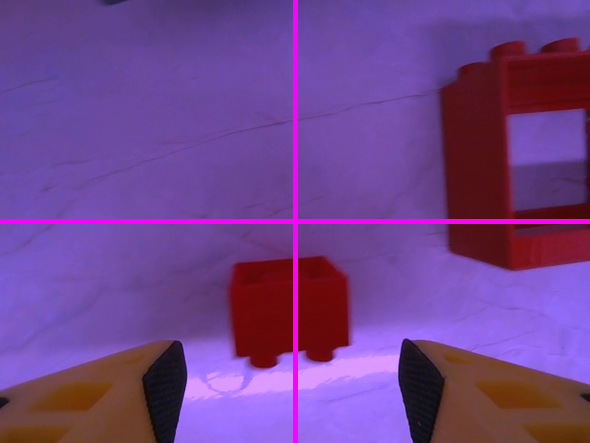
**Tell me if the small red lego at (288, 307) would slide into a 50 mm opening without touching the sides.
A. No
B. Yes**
B

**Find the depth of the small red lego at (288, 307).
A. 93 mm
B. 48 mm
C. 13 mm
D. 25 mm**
A

